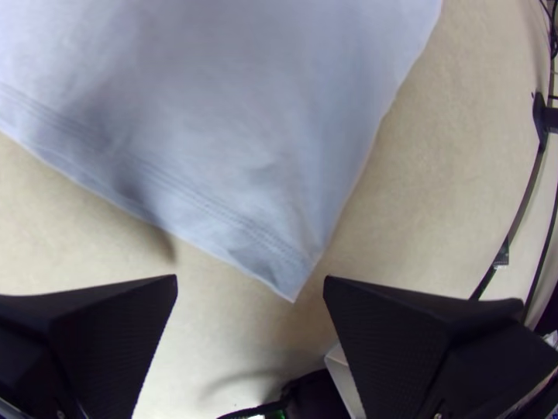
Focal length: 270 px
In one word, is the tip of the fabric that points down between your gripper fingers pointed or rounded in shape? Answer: Pointed
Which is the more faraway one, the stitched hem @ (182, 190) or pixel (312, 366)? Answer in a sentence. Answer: Pixel (312, 366) is farther.
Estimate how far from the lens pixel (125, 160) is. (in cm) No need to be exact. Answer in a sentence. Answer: It's 10 centimetres away.
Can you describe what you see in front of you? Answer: A pale bluish-white piece of fabric lies on a beige surface, with lines of stitching along its lower edge. Two dark gripper fingers reach in from the bottom of the view. Black cables run along the right side.
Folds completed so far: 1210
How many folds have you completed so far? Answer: I have completed 1210 folds so far.
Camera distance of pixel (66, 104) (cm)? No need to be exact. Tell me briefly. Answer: About 9 centimetres from the camera.
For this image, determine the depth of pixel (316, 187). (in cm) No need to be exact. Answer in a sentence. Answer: It's roughly 13 centimetres from the lens.
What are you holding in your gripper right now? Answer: Nothing, the gripper is open.
